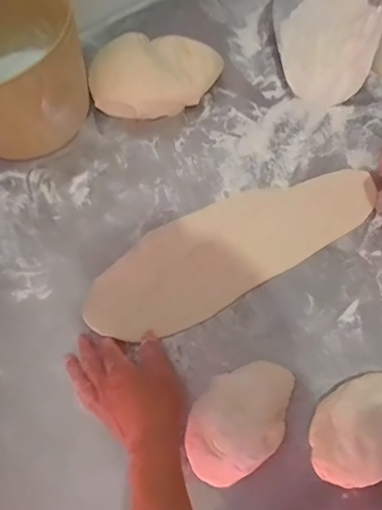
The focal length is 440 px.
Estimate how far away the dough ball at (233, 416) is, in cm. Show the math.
Endpoints: (239, 367), (239, 481)
True size ~ 11.7 cm
Apparent size = 481 - 367 = 114 px
Distance from the camera = focal length * true size / apparent size = 440 * 11.7 / 114 = 45.2 cm
